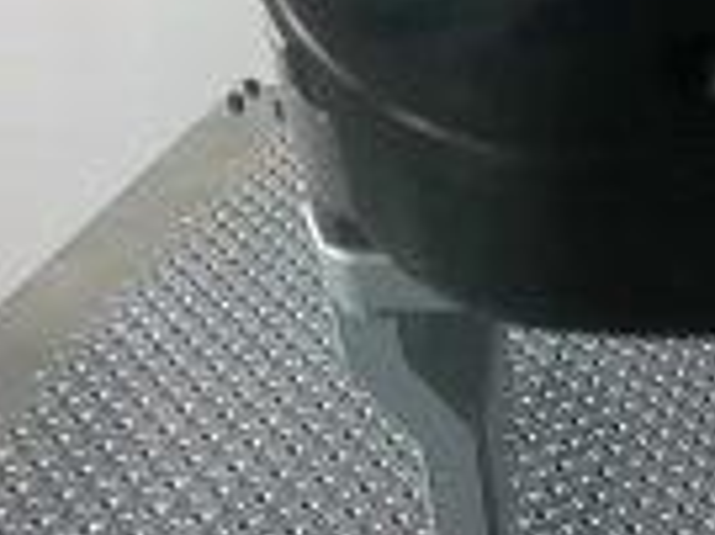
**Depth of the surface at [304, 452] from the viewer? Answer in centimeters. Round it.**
74

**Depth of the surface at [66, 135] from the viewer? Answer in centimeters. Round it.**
179

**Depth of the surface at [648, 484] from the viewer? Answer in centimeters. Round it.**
72

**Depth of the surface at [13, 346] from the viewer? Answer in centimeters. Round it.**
83

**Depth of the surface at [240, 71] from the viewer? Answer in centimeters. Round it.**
169

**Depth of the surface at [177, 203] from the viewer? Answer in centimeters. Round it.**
98

